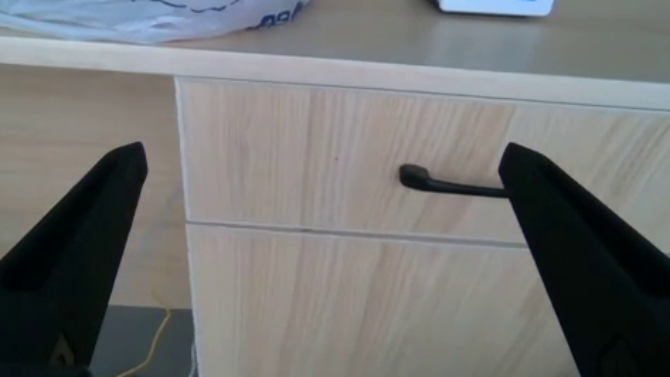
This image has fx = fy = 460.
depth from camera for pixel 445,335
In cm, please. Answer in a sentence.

It's roughly 49.6cm from the lens.

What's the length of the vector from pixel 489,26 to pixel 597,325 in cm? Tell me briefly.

Just about 31.6cm.

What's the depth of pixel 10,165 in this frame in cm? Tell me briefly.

Roughly 88.1cm.

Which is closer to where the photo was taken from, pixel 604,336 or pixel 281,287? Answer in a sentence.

Pretty sure it's pixel 604,336.

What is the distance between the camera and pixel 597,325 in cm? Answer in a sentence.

Its depth is about 9.4cm.

